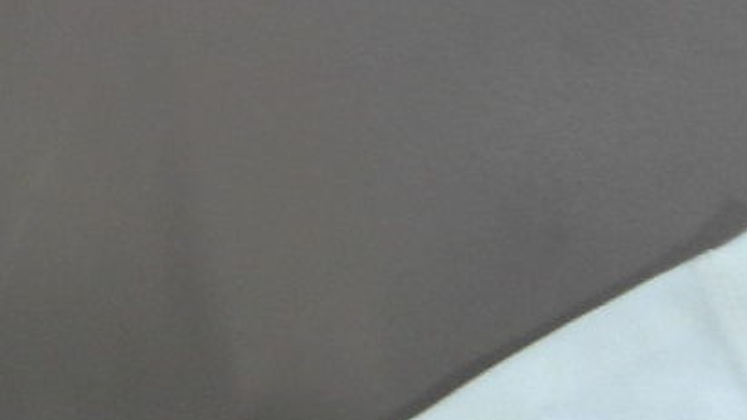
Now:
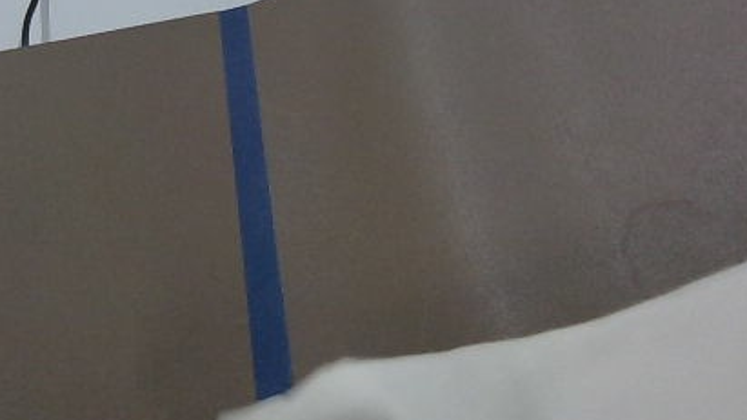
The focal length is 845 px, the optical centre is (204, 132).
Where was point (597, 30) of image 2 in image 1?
out of view
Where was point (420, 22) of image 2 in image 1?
out of view
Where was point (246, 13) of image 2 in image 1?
out of view
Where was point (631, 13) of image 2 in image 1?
out of view
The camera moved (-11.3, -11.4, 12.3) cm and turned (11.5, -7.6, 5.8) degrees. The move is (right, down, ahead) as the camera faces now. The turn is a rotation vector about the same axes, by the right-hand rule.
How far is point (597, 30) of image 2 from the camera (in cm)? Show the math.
In image 1: out of view, so can't triangulate
Estimated depth ≈ 25.9 cm
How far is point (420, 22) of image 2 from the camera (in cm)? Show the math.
In image 1: out of view, so can't triangulate
Estimated depth ≈ 27.2 cm
